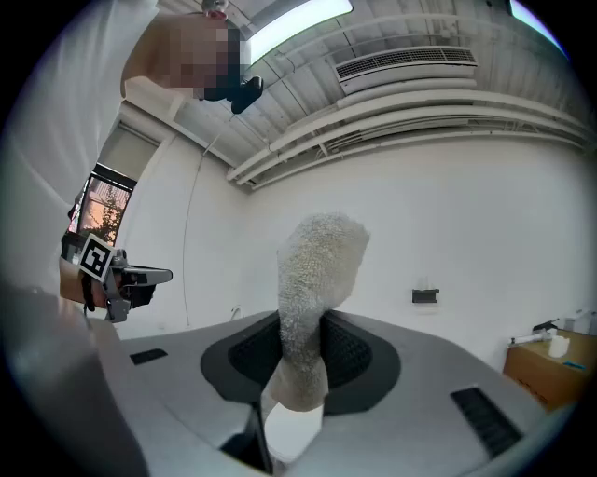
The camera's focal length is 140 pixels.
I'm trying to figure out if the fluffy cloth at <312, 299> or point <403, 167> is closer to the camera. Which?
A. point <403, 167>
B. the fluffy cloth at <312, 299>
Answer:
B.
What is the distance between the camera and point <189, 161>?
A. 5.5 feet
B. 10.1 feet
Answer:
A.
Need depth of point <207, 299> from the camera.
A. 9.4 feet
B. 5.7 feet
Answer:
B.
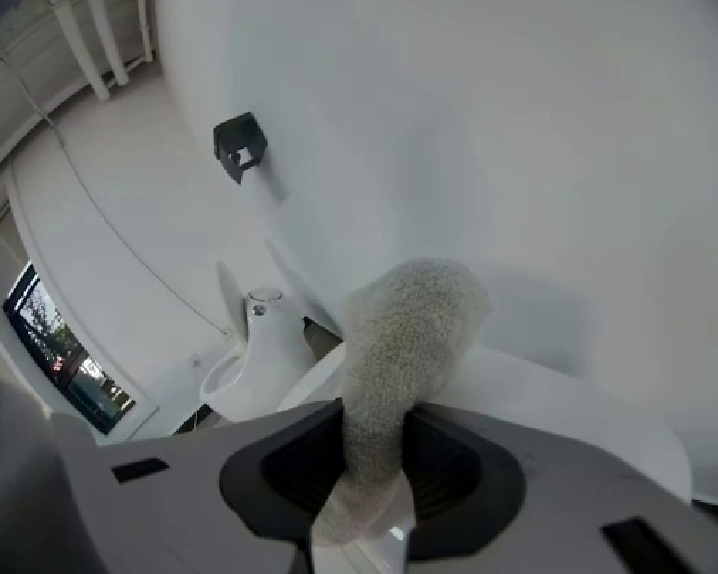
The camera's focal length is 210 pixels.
I'm trying to figure out if point <335, 404> or point <219, 272> is closer to the camera. Which?
A. point <219, 272>
B. point <335, 404>
Answer:
B.
What is the distance between the camera and point <400, 109>?
A. 0.4 feet
B. 0.8 feet
Answer:
B.
Need depth of point <459, 244> from the camera.
A. 0.3 feet
B. 1.1 feet
C. 0.5 feet
Answer:
B.
